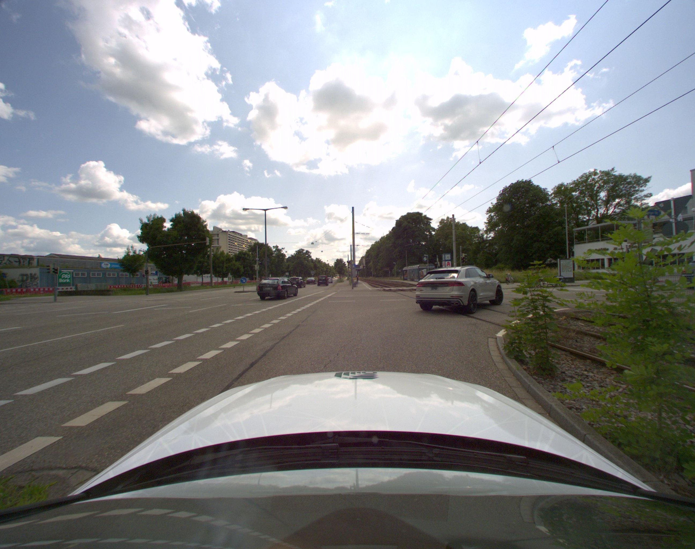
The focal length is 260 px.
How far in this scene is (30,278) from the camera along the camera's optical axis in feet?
133

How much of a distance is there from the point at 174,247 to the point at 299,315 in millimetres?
35276

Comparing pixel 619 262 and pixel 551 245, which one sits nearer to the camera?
pixel 619 262

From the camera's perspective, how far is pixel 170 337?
6400mm

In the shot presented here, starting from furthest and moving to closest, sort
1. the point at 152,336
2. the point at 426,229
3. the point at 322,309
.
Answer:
the point at 426,229 → the point at 322,309 → the point at 152,336

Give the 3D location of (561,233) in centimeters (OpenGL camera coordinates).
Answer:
(3382, 629, -4202)

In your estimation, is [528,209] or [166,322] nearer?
[166,322]

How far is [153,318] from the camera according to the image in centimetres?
951

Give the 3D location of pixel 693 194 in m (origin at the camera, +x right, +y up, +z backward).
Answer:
(59.13, 13.41, -45.09)

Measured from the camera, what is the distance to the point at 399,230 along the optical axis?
7312 cm

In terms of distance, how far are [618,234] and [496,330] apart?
4569 mm

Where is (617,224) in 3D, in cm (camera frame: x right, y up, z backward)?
(243, 44, -238)

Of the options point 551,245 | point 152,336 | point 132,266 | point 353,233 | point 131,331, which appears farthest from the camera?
point 551,245

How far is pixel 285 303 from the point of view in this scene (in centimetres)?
1405

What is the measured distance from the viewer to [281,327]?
7.52 m

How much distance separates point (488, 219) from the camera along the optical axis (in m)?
72.2

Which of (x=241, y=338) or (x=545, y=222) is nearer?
(x=241, y=338)

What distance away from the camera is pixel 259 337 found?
6419mm

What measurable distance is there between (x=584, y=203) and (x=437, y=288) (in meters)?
56.8

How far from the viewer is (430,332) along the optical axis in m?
6.36

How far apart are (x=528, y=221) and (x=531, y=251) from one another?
514cm

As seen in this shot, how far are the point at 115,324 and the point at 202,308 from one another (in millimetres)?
4411

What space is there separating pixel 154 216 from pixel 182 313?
108ft
